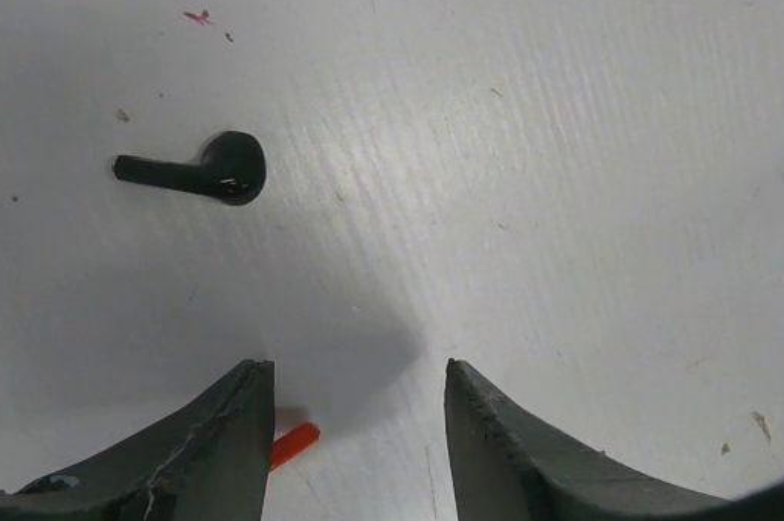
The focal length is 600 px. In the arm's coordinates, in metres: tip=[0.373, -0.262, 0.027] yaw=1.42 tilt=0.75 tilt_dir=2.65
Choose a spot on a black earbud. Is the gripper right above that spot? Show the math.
Black earbud: at (229, 171)
Spot straight below the gripper: (348, 362)
Offset right in the image ≈ -0.030 m
Offset up in the image ≈ 0.049 m
Image right, in the arm's axes = (cos(yaw), sin(yaw)) = (cos(1.42), sin(1.42)) = (0.150, 0.989)
Image up, in the arm's axes = (-sin(yaw), cos(yaw)) = (-0.989, 0.150)
Move = offset right · image right + offset up · image up = -0.030 · (0.150, 0.989) + 0.049 · (-0.989, 0.150) = (-0.053, -0.022) m
Target = tip + move = (0.373, -0.262) + (-0.053, -0.022) = (0.320, -0.284) m
Length of the move = √((-0.053)² + (-0.022)²) = 0.057 m
Lined up (within 0.02 m)? 0.057 ≥ 0.02, so no
